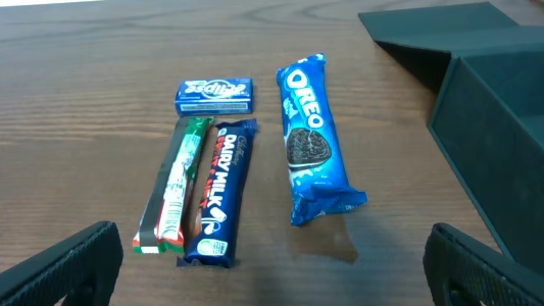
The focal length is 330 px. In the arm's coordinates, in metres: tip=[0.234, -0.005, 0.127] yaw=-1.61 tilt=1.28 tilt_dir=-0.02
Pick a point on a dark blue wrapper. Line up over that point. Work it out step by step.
Dark blue wrapper: pixel (211, 245)
Where the gripper would land: below the image
Gap right in the image ≈ -0.045 m
Gap up in the image ≈ 0.060 m
Image right, in the arm's axes = (cos(yaw), sin(yaw)) = (cos(-1.61), sin(-1.61)) = (-0.039, -0.999)
Image up, in the arm's axes = (-sin(yaw), cos(yaw)) = (0.999, -0.039)
Move = gap right × image right + gap up × image up = -0.045 × (-0.039, -0.999) + 0.060 × (0.999, -0.039) = (0.062, 0.043) m
Target = tip + move = (0.234, -0.005) + (0.062, 0.043) = (0.296, 0.038) m
Length of the move = √(0.062² + 0.043²) = 0.075 m
Lined up to begin with (within 0.02 m)? 0.075 ≥ 0.02, so no
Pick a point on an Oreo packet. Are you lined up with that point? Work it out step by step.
Oreo packet: pixel (325, 195)
Where the gripper would land: below the image
Gap right in the image ≈ 0.034 m
Gap up in the image ≈ 0.087 m
Image right, in the arm's axes = (cos(yaw), sin(yaw)) = (cos(-1.61), sin(-1.61)) = (-0.039, -0.999)
Image up, in the arm's axes = (-sin(yaw), cos(yaw)) = (0.999, -0.039)
Move = gap right × image right + gap up × image up = 0.034 × (-0.039, -0.999) + 0.087 × (0.999, -0.039) = (0.086, -0.037) m
Target = tip + move = (0.234, -0.005) + (0.086, -0.037) = (0.320, -0.042) m
Length of the move = √(0.086² + (-0.037)²) = 0.094 m
Lined up (within 0.02 m)? 0.094 ≥ 0.02, so no
